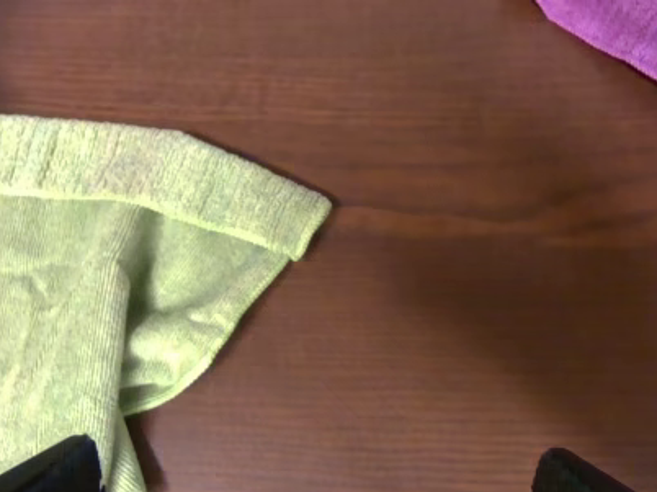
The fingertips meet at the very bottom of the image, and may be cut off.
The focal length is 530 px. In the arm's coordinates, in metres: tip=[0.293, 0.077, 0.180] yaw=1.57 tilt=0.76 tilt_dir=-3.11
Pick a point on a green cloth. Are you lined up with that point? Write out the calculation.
Green cloth: pixel (67, 247)
Spot straight below the gripper: (327, 479)
Offset right in the image ~ -0.151 m
Offset up in the image ~ 0.126 m
Image right, in the arm's axes = (cos(yaw), sin(yaw)) = (cos(1.57), sin(1.57)) = (0.001, 1.000)
Image up, in the arm's axes = (-sin(yaw), cos(yaw)) = (-1.000, 0.001)
Move = offset right * image right + offset up * image up = -0.151 * (0.001, 1.000) + 0.126 * (-1.000, 0.001) = (-0.126, -0.151) m
New position = tip + move = (0.293, 0.077) + (-0.126, -0.151) = (0.167, -0.074) m
Length of the move = sqrt((-0.126)**2 + (-0.151)**2) = 0.197 m
Lined up (within 0.02 m)? 0.197 >= 0.02, so no
